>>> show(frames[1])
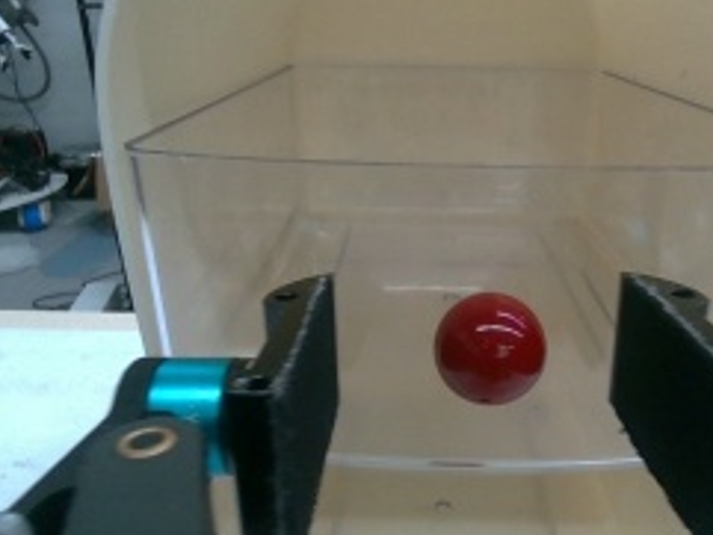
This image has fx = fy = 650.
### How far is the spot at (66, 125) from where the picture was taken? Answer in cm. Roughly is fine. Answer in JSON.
{"value_cm": 285}

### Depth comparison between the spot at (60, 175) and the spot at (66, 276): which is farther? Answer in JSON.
{"value": "spot at (60, 175)"}

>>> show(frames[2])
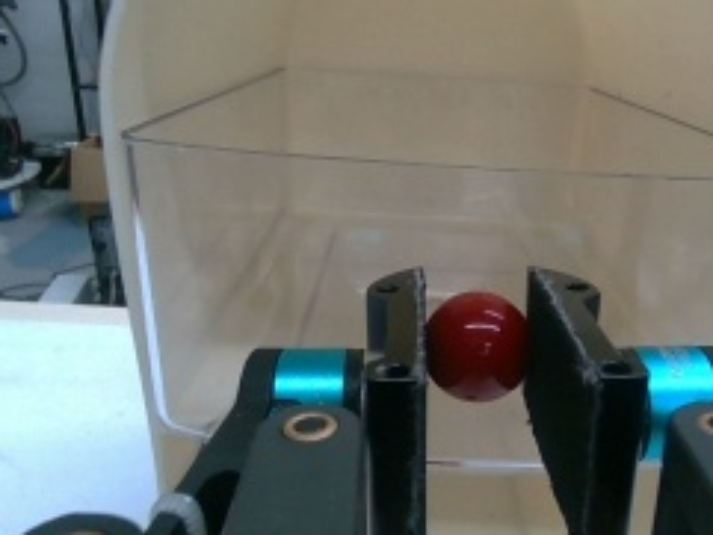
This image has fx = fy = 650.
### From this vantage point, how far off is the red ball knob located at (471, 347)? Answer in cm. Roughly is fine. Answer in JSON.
{"value_cm": 9}

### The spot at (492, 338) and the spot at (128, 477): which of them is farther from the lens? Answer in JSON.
{"value": "spot at (128, 477)"}

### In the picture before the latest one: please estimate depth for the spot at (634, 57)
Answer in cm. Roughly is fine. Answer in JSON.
{"value_cm": 21}

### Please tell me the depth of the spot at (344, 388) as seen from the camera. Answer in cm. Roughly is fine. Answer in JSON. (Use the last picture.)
{"value_cm": 8}

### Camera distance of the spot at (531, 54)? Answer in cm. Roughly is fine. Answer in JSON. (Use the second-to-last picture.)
{"value_cm": 24}

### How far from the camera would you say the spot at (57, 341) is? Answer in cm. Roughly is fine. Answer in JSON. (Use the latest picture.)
{"value_cm": 37}

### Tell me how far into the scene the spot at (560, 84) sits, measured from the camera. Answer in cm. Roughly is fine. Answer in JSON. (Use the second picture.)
{"value_cm": 25}

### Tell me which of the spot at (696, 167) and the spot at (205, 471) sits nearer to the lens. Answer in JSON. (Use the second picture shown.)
{"value": "spot at (205, 471)"}

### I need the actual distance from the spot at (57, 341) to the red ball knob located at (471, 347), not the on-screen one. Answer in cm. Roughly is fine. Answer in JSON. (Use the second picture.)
{"value_cm": 33}

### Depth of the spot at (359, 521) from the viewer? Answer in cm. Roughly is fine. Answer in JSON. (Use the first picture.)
{"value_cm": 23}

